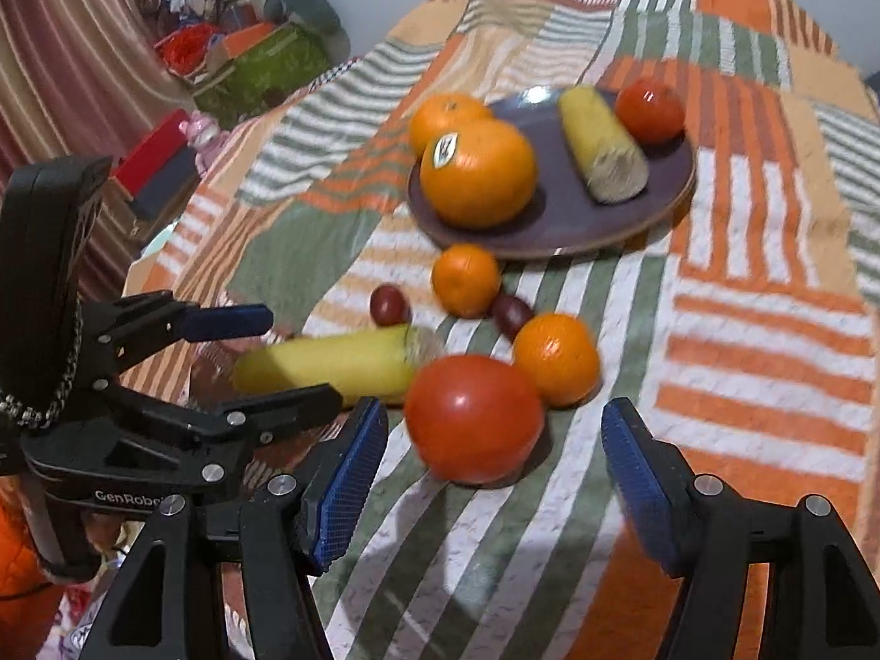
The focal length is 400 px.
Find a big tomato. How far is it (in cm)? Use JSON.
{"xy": [472, 411], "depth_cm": 12.3}
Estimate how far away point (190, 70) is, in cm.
105.2
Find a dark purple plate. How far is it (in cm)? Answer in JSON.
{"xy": [563, 220], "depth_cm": 22.5}
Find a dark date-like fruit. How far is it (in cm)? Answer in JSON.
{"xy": [390, 308], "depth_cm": 19.6}
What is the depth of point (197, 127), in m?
0.714
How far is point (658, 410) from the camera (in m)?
0.148
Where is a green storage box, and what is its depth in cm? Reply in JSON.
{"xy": [288, 59], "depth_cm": 119.6}
